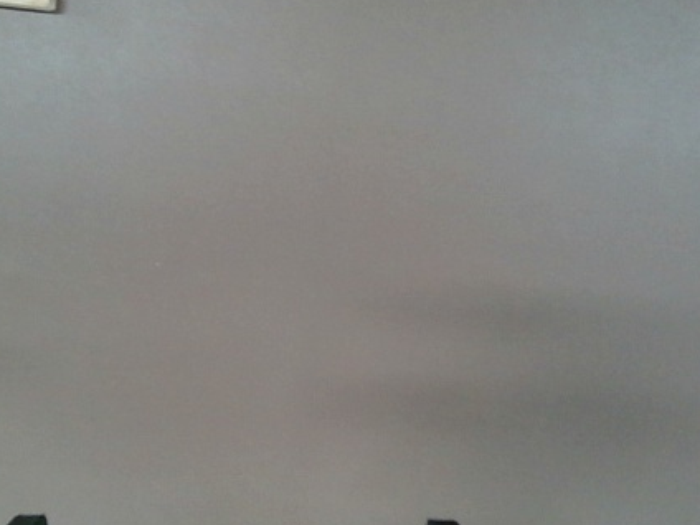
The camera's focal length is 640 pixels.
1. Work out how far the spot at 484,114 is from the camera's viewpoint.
Maybe 22 inches.
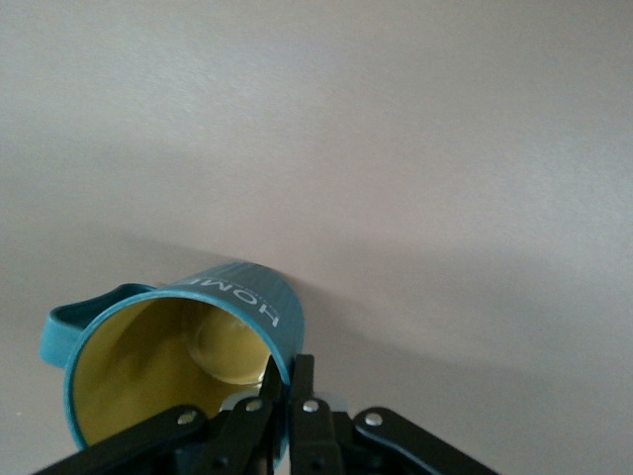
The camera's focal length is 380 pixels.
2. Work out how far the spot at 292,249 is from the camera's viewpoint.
Maybe 9 inches.
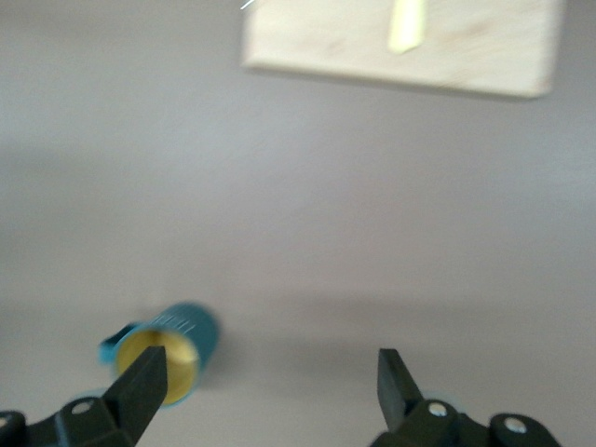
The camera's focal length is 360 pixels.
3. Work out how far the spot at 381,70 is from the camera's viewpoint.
Maybe 16 inches.
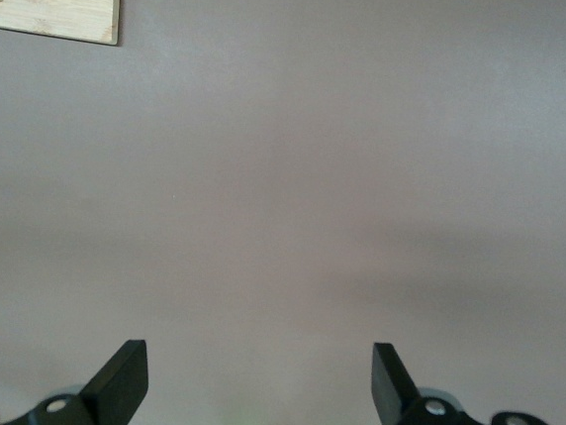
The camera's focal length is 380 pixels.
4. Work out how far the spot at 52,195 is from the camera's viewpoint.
Maybe 23 inches.
